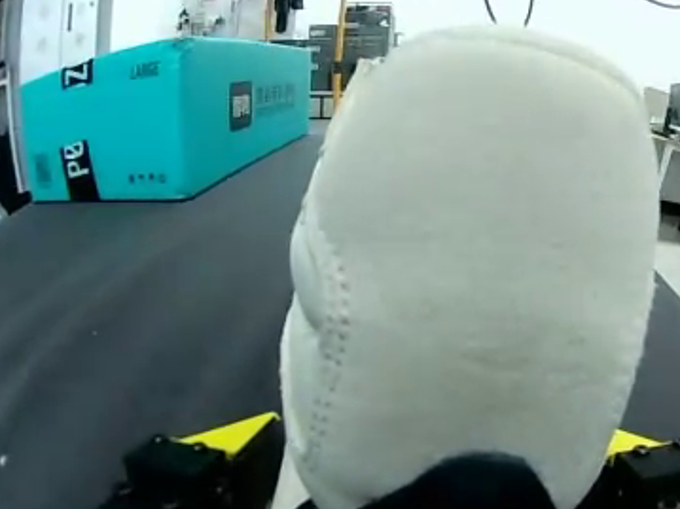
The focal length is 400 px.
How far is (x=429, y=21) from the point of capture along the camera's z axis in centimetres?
260.8

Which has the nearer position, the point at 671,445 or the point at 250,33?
the point at 671,445

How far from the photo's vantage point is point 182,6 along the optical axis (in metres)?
2.97

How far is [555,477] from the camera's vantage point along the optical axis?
0.183 feet

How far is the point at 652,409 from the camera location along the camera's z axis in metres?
0.12

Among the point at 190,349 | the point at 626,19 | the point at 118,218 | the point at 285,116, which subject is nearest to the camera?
the point at 190,349

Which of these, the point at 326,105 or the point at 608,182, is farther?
the point at 326,105

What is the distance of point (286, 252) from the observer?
0.26 metres

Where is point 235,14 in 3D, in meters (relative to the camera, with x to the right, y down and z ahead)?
(-0.967, -1.992, 2.834)

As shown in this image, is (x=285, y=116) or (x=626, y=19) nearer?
(x=285, y=116)

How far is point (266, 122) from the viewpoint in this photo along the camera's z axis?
51.7 centimetres

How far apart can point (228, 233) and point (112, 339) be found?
13.2 centimetres

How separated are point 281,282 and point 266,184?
0.21 meters

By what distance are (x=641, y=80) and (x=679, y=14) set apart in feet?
2.63

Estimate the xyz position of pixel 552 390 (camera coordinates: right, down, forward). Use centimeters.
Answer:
(3.3, 2.2, 5.3)

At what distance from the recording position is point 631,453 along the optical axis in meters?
0.07

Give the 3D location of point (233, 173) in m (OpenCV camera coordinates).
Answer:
(-0.127, -0.095, 0.454)

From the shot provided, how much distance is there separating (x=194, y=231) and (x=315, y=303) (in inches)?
10.17

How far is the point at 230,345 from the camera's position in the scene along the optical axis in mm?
175

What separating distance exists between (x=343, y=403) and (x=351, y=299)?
18 mm

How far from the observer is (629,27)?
2193mm

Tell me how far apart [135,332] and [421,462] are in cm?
17.3

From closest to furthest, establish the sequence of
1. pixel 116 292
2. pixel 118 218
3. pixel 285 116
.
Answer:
pixel 116 292 < pixel 118 218 < pixel 285 116
